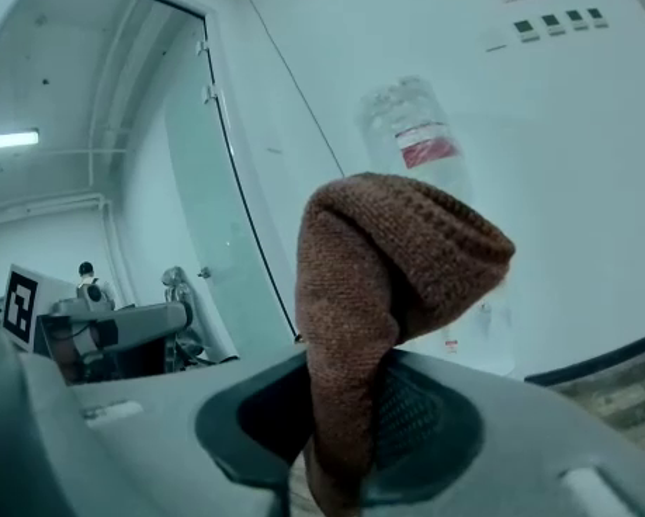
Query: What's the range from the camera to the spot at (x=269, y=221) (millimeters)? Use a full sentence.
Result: The range from the camera to the spot at (x=269, y=221) is 795 mm.
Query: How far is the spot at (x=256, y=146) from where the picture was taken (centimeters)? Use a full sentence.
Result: The spot at (x=256, y=146) sits 78.7 cm from the camera.
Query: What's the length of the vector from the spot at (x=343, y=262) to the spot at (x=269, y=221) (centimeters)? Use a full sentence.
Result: The distance from the spot at (x=343, y=262) to the spot at (x=269, y=221) is 76.7 cm.
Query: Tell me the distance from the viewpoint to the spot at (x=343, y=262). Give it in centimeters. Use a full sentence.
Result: The spot at (x=343, y=262) sits 7.1 cm from the camera.
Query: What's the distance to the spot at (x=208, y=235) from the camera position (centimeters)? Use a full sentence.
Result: From the viewpoint of this photo, the spot at (x=208, y=235) is 111.5 cm away.
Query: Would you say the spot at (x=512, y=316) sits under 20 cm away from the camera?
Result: no
